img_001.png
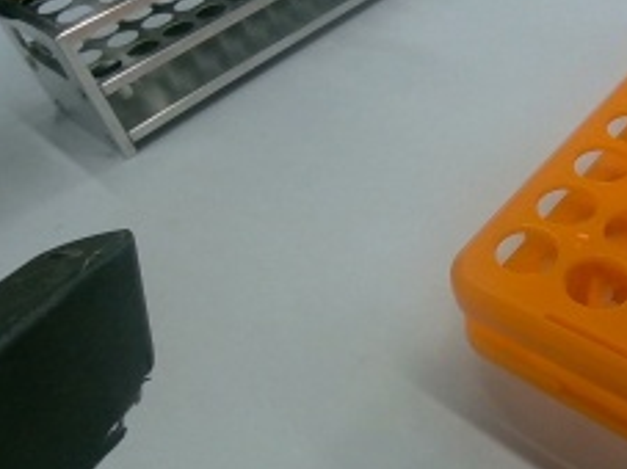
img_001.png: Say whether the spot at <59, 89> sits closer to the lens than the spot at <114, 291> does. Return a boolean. False
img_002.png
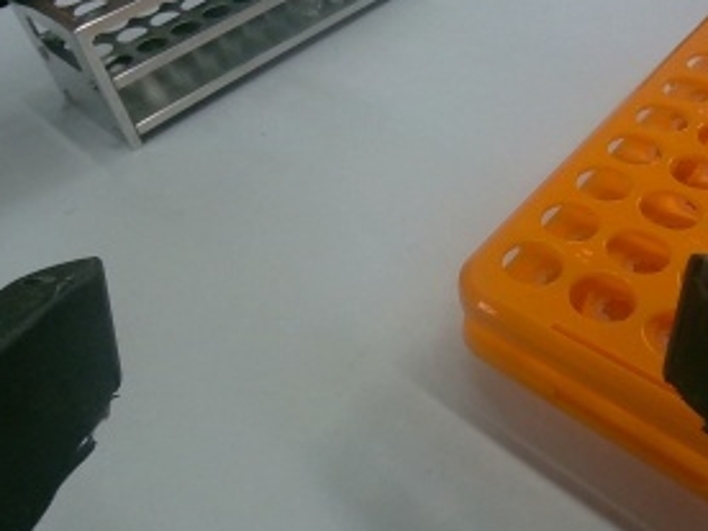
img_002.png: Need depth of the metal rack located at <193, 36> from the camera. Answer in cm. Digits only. 32.1
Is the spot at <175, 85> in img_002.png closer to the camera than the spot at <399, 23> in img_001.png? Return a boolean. True
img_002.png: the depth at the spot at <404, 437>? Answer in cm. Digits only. 18.9
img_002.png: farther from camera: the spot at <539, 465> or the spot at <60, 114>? spot at <60, 114>
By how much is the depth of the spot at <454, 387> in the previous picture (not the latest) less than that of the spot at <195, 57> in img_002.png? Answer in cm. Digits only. 13.9
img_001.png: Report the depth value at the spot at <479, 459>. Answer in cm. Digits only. 17.5
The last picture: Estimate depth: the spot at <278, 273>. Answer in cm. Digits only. 24.8
